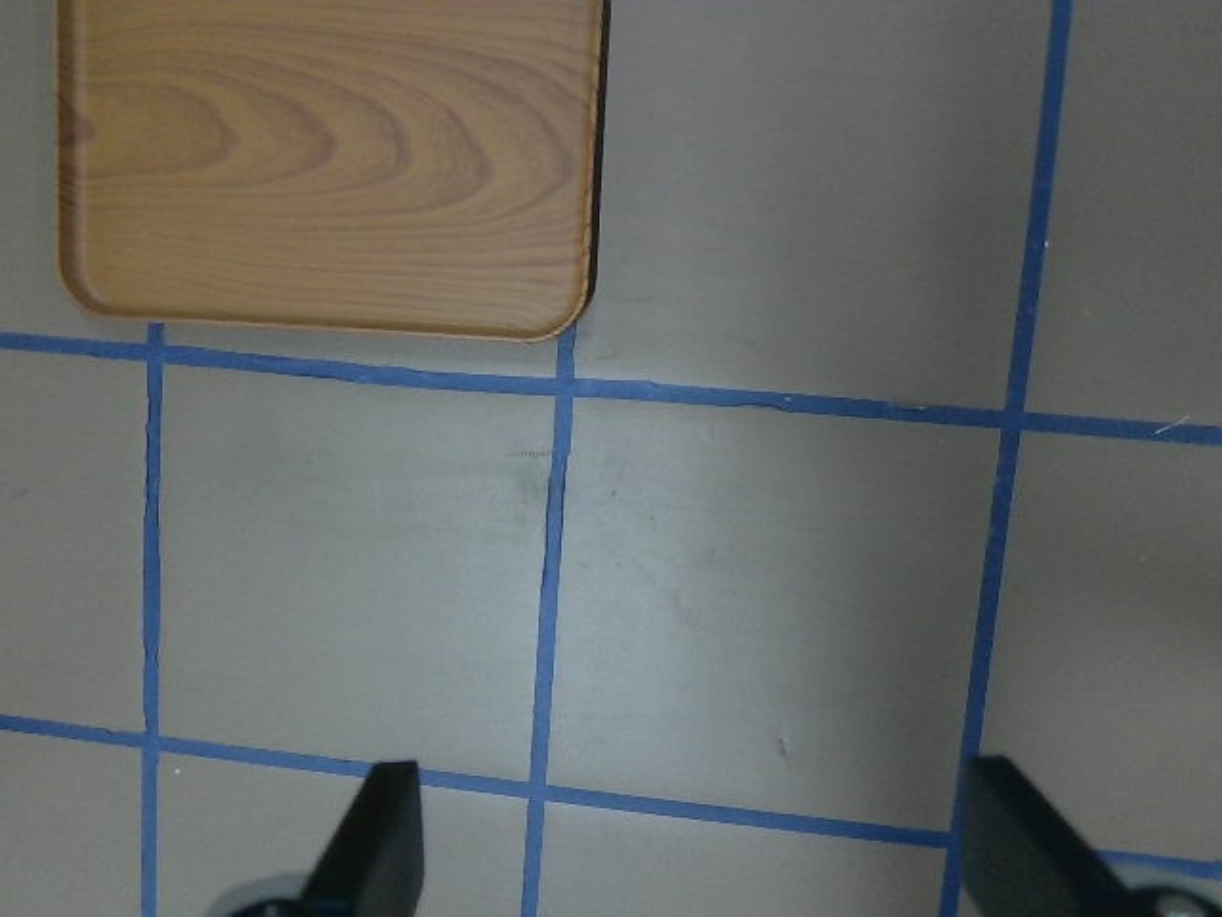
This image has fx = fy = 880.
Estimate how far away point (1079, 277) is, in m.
0.46
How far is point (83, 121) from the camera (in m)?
0.50
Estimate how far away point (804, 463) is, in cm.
48.2
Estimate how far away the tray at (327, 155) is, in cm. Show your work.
True size ≈ 31.1 cm
Edge pixels: (58, 170), (598, 170)
Apparent size = 598 − 58 = 540 px
Depth = focal length × true size ÷ apparent size = 880 × 31.1 ÷ 540 = 50.7 cm
